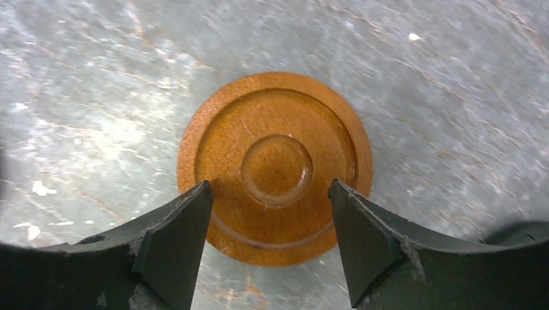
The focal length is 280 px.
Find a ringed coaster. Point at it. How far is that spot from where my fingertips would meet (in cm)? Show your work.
Where the fingertips would meet: at (270, 187), depth: about 15.0 cm
Ringed coaster: at (275, 139), depth: about 15.9 cm
Ahead = object depth - fingertip depth = 15.9 - 15.0 = 0.9 cm
Right of the fingertips: about 0.3 cm
Down from the fingertips: about -2.6 cm
Total distance = sqrt(ahead^2 + right^2 + down^2) = sqrt(0.9^2 + 0.3^2 + (-2.6)^2) = 2.8 cm
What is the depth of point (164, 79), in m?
0.157
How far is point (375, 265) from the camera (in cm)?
8.6
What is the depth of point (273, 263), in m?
0.160
